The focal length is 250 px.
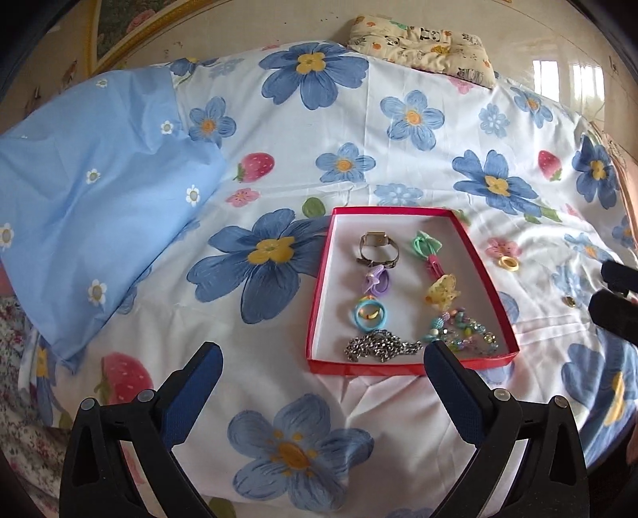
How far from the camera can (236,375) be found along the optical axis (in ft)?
0.776

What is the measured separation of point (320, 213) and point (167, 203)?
0.339m

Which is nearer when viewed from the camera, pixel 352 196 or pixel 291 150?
pixel 352 196

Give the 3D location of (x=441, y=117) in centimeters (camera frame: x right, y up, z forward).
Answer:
(31.7, 41.9, 50.8)

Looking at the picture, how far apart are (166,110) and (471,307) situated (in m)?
0.889

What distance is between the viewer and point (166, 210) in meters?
0.437

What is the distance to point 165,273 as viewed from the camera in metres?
0.376

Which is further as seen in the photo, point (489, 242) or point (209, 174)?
point (209, 174)

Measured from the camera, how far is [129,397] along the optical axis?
7.70 inches

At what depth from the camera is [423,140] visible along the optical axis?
0.534 metres

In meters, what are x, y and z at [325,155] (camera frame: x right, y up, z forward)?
(0.007, 0.301, 0.581)

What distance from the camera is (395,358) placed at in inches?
8.89

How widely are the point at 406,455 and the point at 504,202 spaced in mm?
602

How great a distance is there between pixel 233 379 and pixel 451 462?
226mm

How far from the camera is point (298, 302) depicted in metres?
0.302

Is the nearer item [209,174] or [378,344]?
[378,344]

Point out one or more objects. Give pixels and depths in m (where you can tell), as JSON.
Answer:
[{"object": "metal chain", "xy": [378, 346]}, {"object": "shallow red cardboard tray", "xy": [319, 286], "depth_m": 0.285}]

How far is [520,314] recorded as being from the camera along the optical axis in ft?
0.780
